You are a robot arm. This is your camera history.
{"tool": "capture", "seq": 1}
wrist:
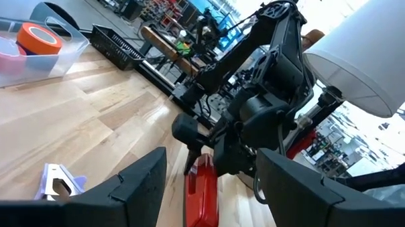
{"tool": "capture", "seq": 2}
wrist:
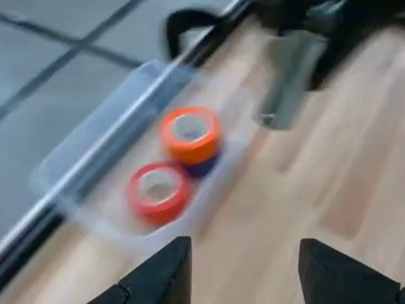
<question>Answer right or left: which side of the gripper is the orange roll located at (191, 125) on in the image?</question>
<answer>Left</answer>
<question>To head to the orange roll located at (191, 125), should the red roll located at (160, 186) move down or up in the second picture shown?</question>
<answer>Up</answer>
